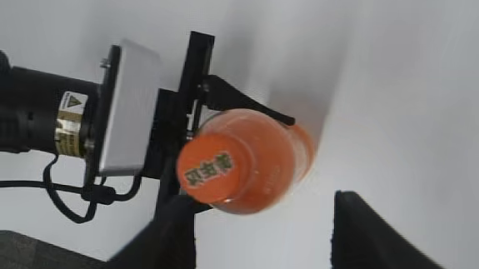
- Determine how far the end effector tips are from the cap at column 215, row 170. Give it in cm. Return JSON.
- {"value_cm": 5.8}
